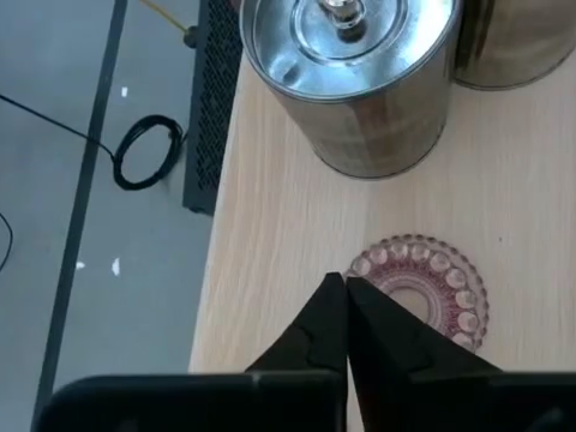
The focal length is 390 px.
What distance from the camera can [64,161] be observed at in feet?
4.794

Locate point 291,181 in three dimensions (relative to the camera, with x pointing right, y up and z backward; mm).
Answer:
(2, 18, -203)

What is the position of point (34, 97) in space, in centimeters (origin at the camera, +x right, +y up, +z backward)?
(-99.8, 46.6, -156.6)

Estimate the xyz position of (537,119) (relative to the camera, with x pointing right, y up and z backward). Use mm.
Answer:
(115, 45, -174)

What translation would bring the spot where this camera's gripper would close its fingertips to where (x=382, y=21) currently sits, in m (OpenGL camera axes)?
(0.013, 0.078, -0.006)

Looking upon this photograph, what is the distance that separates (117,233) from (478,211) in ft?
4.430

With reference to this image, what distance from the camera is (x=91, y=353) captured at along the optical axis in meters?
1.300

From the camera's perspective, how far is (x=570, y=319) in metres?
0.158

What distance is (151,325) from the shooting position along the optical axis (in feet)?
4.109

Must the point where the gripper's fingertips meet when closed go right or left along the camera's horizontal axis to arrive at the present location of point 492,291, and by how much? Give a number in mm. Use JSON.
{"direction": "right", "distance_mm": 76}

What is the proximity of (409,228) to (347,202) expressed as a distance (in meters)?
0.033

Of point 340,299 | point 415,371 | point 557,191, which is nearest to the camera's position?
point 415,371

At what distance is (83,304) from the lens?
4.400ft

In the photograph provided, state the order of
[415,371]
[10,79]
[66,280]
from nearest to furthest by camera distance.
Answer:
[415,371] < [66,280] < [10,79]

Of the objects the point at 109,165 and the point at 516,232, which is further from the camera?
the point at 109,165

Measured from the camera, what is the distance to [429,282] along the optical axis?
0.580 feet

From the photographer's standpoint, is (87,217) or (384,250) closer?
(384,250)

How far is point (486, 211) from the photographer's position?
0.571ft

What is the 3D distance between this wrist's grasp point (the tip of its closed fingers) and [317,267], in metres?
0.084

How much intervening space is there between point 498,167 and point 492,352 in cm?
8.3

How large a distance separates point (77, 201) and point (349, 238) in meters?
1.452

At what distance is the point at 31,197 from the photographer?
1.491 meters

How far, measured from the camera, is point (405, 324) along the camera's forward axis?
0.074m

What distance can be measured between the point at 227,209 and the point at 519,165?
0.476 feet

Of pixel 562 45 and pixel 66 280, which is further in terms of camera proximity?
pixel 66 280

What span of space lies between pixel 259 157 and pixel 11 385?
1640mm

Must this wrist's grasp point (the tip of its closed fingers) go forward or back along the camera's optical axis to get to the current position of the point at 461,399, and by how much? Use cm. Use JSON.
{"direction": "back", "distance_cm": 6.8}
